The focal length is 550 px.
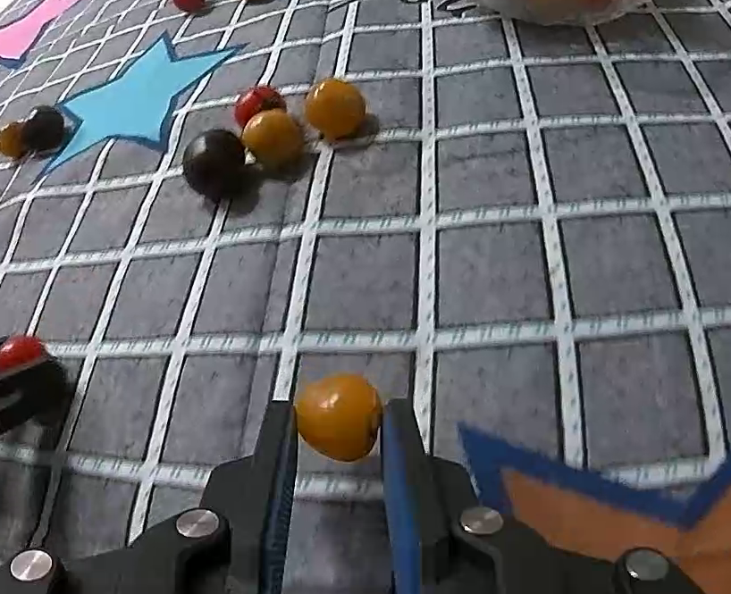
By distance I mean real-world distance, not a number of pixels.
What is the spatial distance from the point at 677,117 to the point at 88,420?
240 millimetres

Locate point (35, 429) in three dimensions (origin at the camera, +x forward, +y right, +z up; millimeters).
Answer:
(167, -117, -48)

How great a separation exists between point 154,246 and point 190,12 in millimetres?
217

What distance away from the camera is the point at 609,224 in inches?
6.35

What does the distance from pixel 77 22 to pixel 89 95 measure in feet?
0.56

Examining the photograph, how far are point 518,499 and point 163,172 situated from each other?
19.3 cm

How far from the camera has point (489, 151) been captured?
190 mm

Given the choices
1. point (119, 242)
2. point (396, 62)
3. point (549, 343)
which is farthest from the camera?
point (396, 62)

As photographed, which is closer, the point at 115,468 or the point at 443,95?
the point at 115,468

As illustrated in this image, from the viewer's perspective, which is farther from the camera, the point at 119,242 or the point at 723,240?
the point at 119,242

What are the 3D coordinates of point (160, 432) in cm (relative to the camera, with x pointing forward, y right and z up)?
(15.6, -6.2, -4.2)

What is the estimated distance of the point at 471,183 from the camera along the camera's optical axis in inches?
7.22

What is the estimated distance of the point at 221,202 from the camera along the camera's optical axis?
206 mm

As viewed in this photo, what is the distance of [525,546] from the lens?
70mm

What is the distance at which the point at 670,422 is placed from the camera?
4.90 inches

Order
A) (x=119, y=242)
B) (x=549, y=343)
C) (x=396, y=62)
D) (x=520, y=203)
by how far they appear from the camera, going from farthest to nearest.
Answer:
1. (x=396, y=62)
2. (x=119, y=242)
3. (x=520, y=203)
4. (x=549, y=343)

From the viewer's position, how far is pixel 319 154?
208 mm

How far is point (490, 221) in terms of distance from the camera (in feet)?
0.56

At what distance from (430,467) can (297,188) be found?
0.13 m

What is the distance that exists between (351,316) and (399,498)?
0.275ft

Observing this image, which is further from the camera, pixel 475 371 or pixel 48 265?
pixel 48 265

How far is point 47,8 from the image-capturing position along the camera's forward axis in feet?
1.53

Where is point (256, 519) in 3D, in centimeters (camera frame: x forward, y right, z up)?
(7.6, -1.6, -3.3)
